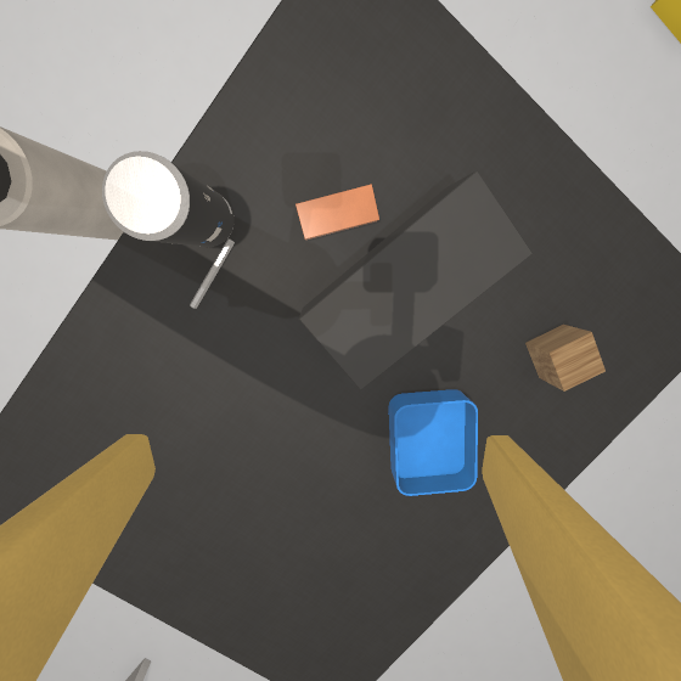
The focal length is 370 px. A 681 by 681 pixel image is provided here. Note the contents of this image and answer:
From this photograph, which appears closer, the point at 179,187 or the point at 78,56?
the point at 179,187

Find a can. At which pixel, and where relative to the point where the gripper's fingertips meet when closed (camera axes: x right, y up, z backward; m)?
[164, 202], offset (-0.101, 0.119, -0.120)

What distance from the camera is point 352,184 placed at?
1.182 feet

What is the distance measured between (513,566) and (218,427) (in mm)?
1731

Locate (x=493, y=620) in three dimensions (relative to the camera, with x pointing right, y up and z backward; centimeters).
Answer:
(68.2, -125.3, -166.5)

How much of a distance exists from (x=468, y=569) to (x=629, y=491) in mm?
1558

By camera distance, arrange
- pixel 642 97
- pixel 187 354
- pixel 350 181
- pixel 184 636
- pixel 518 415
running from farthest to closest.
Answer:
pixel 184 636 > pixel 642 97 > pixel 518 415 > pixel 187 354 > pixel 350 181

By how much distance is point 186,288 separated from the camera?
1.222 feet

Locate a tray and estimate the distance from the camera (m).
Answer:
(433,442), 0.420 m

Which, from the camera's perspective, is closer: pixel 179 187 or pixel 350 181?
pixel 179 187

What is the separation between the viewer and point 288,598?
0.46m

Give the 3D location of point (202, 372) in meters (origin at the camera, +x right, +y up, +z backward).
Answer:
(-0.145, -0.034, -0.392)

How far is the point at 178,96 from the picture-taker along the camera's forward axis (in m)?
1.16

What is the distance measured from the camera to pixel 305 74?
1.110ft

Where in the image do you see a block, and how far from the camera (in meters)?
(338,212), 0.345 meters

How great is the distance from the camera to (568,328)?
38.6 centimetres

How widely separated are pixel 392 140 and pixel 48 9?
1410 millimetres

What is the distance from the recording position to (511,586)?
1.63m

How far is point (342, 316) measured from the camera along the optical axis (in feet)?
1.02

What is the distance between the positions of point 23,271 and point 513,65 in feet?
5.72
